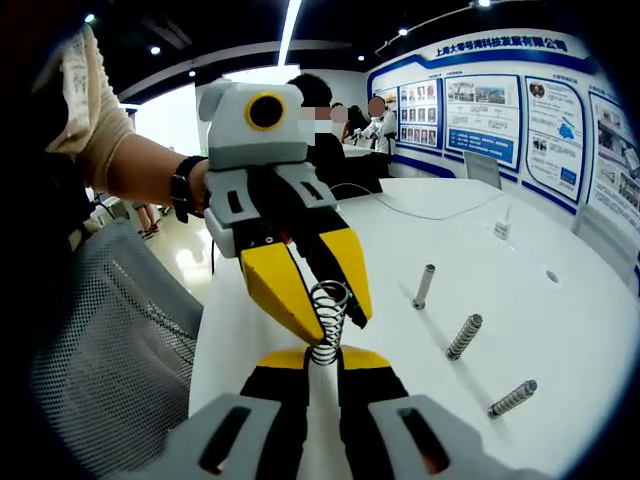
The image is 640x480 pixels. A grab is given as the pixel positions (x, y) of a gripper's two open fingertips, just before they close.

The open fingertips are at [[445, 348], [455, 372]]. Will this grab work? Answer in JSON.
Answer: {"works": false, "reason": "misses"}

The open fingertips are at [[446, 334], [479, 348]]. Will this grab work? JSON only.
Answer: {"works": true}

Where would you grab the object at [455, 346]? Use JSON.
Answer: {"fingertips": [[442, 328], [484, 348]]}

